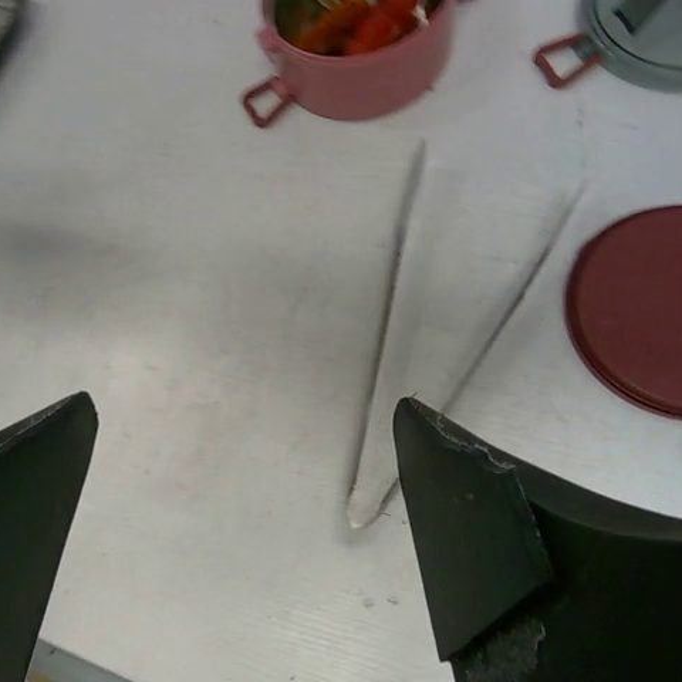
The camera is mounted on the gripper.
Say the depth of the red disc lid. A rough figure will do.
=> approx. 35 centimeters
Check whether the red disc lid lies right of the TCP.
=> yes
